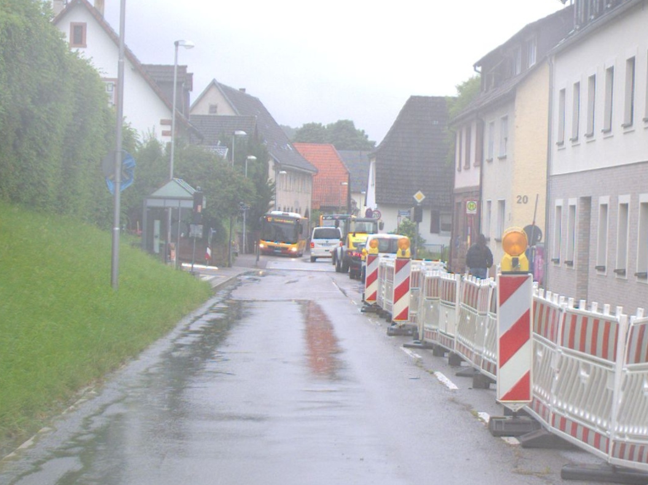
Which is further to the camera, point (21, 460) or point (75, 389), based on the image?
point (75, 389)

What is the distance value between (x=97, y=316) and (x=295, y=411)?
961 cm

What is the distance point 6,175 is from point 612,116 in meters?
14.5

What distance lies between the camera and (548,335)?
55.3ft

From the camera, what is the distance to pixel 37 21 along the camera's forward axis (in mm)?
41277

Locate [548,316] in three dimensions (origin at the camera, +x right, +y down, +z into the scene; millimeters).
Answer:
(1812, 591, 16973)

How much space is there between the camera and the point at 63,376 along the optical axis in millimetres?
19349

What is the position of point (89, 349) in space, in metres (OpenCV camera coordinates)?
(-2.56, 1.16, 23.01)

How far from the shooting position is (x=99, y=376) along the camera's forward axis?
21.5 m

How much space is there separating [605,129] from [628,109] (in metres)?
2.62

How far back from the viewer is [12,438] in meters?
15.0

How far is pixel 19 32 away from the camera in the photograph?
4040cm

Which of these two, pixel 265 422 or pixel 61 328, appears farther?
pixel 61 328

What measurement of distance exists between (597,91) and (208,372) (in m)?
33.8

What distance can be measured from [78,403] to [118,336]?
6.54 m

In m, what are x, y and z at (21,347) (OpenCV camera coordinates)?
(-2.74, 0.94, 19.05)

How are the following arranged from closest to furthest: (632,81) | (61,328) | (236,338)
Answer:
1. (236,338)
2. (61,328)
3. (632,81)

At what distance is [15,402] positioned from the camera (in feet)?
51.4

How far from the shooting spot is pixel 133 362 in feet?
80.2

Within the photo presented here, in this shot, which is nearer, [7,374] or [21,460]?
[21,460]

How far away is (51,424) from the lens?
16.9m

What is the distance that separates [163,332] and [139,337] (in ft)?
12.7

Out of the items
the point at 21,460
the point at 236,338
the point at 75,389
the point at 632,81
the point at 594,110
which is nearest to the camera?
the point at 21,460
